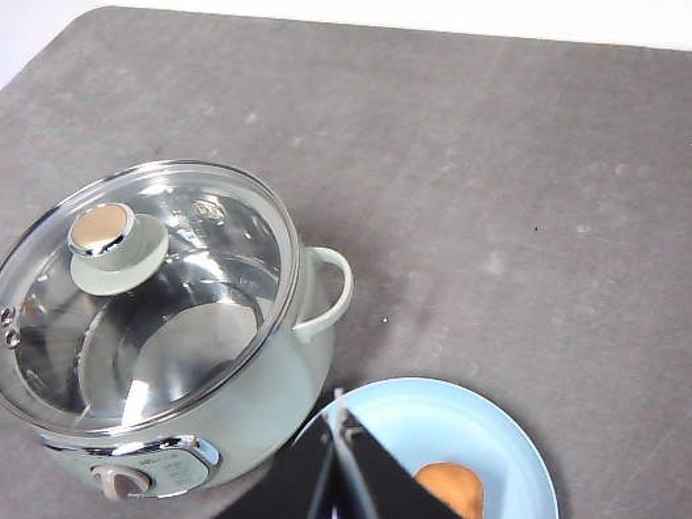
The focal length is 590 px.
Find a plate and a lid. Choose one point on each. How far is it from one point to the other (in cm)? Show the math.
Plate: at (426, 420), depth ~ 46.6 cm
Lid: at (140, 308), depth ~ 53.1 cm
Gap in the image plane ~ 26.2 cm
Depth gap = 53.1 - 46.6 = 6.5 cm
Total distance = sqrt(gap in the image plane**2 + depth gap**2) = sqrt(26.2**2 + 6.5**2) = 27.0 cm
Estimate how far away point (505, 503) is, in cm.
42.6
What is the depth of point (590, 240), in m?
0.537
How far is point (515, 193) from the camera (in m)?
0.584
